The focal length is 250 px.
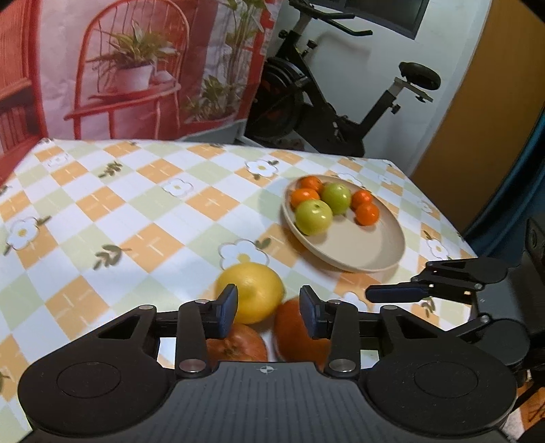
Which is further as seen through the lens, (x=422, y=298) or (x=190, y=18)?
(x=190, y=18)

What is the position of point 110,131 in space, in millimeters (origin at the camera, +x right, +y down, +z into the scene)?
(-508, -322, 667)

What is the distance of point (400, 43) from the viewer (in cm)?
94.5

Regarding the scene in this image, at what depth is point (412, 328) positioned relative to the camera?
7.8 cm

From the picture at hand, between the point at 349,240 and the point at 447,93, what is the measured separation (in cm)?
127.8

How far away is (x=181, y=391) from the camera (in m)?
0.05

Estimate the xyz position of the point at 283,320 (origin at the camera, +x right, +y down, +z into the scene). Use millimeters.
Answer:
(14, 72, 195)

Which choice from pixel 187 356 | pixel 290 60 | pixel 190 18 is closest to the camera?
pixel 187 356

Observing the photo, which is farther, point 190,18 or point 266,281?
point 190,18

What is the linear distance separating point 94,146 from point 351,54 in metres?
1.38

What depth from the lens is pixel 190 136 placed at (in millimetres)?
1025

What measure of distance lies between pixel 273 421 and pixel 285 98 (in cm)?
138.2

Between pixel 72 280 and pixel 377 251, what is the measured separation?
385mm

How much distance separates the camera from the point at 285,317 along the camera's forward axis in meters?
0.20

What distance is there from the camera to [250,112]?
1359 millimetres

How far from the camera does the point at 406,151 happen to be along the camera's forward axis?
1271 mm

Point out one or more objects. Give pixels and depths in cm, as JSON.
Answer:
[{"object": "yellow fruit", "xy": [252, 292], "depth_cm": 19.8}, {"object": "table", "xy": [102, 218], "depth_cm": 26.8}, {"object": "exercise bike", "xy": [326, 109], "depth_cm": 97.8}, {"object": "beige plate", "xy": [371, 248], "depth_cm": 34.4}, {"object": "red apples", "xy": [238, 344], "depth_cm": 16.2}]

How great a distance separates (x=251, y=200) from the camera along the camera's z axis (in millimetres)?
361
